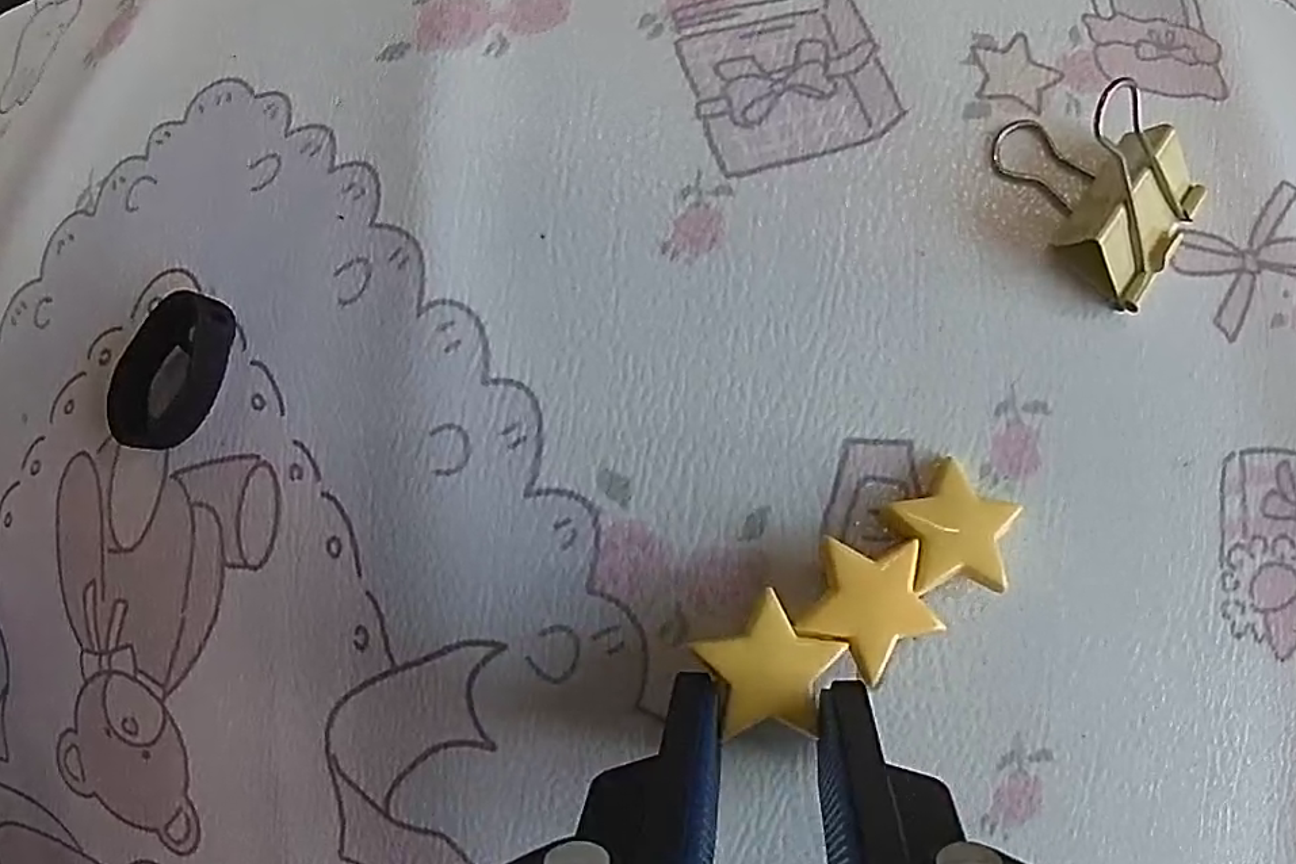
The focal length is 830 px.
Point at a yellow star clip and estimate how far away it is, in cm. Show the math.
Location: (955, 522)
Opposite edges: (936, 477), (985, 587)
Span in the image = sqrt((985 - 936)^2 + (587 - 477)^2) = 120 px
True span: about 2.0 cm
Distance from the camera = focal length * true span / span in the image = 830 * 2.0 / 120 = 13.8 cm
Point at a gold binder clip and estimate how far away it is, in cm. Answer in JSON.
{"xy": [1135, 205], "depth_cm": 14.5}
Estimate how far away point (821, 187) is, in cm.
15.0
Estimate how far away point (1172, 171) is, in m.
0.15
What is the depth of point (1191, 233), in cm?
15.1
